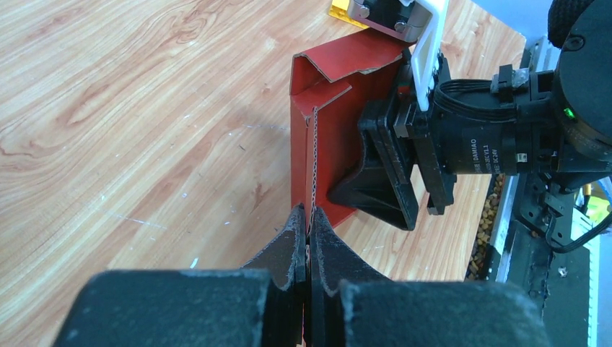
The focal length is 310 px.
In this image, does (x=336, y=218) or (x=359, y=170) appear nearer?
(x=359, y=170)

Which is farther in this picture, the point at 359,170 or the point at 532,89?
the point at 359,170

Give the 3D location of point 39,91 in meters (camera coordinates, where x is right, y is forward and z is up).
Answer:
(-0.217, 0.246, 0.068)

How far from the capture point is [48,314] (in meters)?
0.19

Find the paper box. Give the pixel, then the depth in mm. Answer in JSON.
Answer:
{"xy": [328, 138], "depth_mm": 200}

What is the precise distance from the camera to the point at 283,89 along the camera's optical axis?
1.057 feet

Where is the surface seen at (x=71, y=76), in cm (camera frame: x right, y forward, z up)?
(-20.2, 25.9, 8.4)

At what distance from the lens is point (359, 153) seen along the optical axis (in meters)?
0.23

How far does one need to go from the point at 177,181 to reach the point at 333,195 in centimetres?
12.6

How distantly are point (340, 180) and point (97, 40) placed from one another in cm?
25.4

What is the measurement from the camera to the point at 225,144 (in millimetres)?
277

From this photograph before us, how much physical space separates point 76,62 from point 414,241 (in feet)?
1.12

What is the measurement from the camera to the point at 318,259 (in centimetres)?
8.5

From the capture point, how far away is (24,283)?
0.641 feet

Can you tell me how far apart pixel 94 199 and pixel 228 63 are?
175 mm

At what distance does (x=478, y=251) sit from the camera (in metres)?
0.32

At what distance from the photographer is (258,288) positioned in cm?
3.3

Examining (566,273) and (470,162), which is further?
(566,273)
